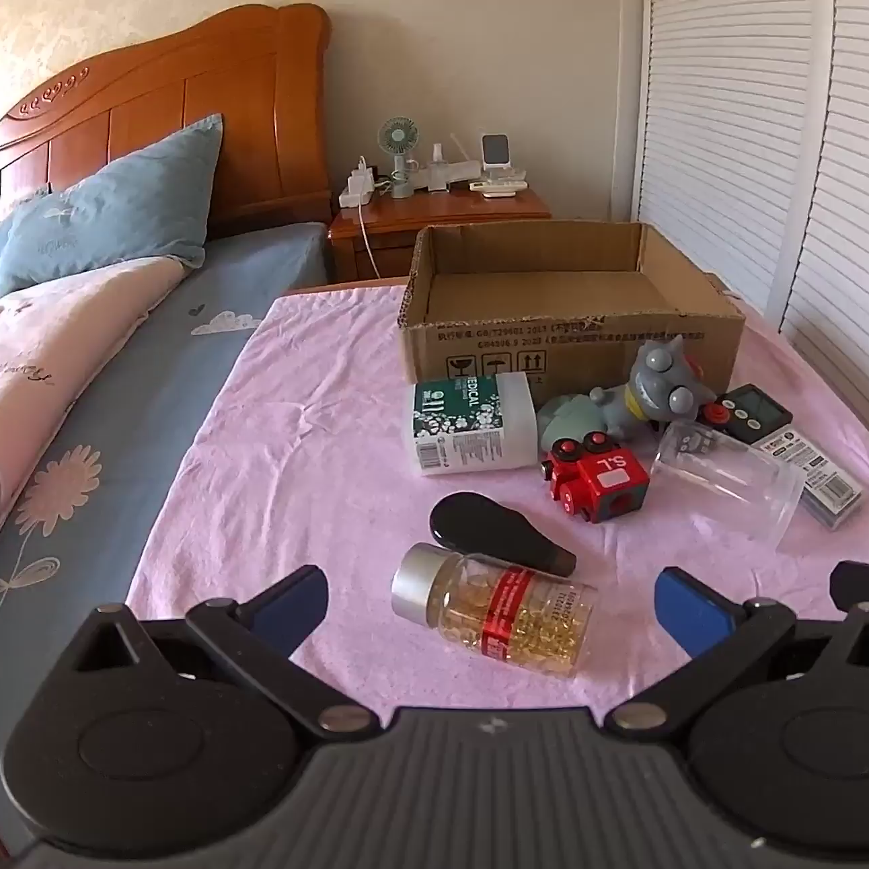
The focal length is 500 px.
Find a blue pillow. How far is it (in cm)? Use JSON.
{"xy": [144, 204], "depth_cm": 78.5}
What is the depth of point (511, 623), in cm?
20.4
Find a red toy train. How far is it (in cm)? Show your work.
Position in the image: (596, 477)
Opposite edges: (550, 490), (638, 461)
Size in the image = √((638 - 550)² + (490 - 461)²) = 93 px
True size ≈ 5.6 cm
Depth = focal length · true size / size in the image = 500 · 5.6 / 93 = 30.1 cm
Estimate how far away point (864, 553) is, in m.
0.260
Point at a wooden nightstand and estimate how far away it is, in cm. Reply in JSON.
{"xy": [395, 222], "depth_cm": 95.8}
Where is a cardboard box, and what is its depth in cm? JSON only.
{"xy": [559, 302], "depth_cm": 48.0}
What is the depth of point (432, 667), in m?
0.229
